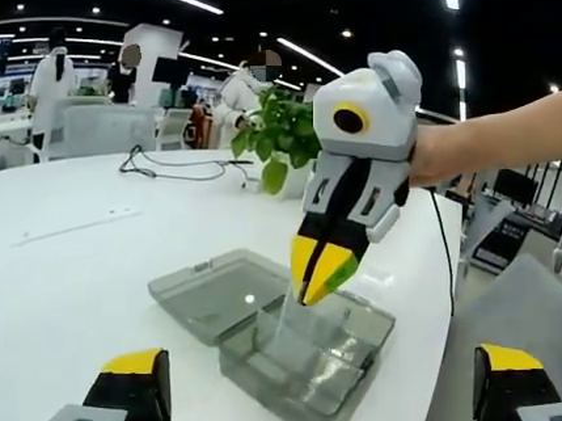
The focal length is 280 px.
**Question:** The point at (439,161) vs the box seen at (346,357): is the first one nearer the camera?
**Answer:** yes

